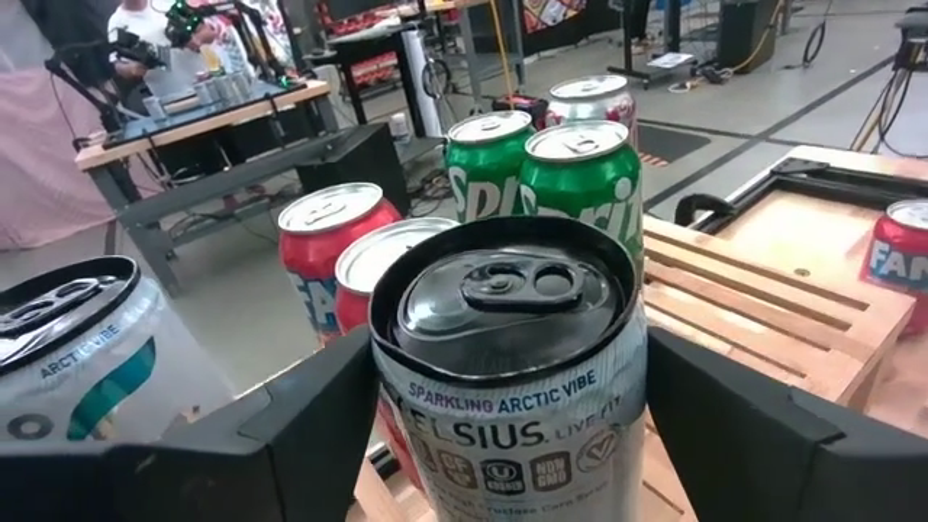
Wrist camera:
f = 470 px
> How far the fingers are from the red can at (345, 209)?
It's 5.4 in.
